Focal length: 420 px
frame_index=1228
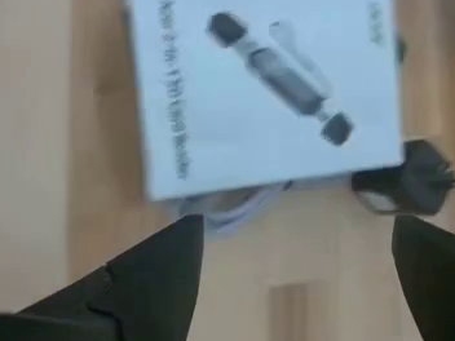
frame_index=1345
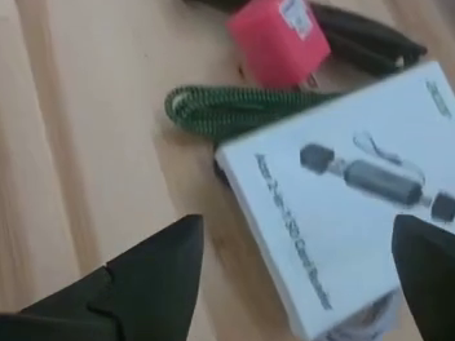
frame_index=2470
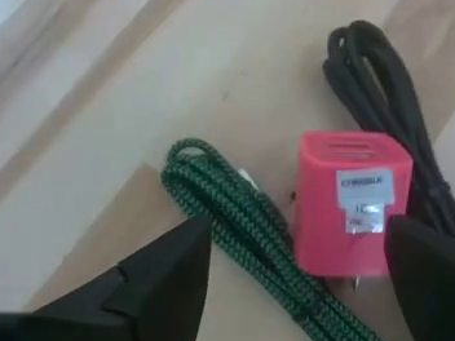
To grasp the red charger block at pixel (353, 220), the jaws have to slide right.
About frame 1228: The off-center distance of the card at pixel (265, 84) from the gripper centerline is 8mm left.
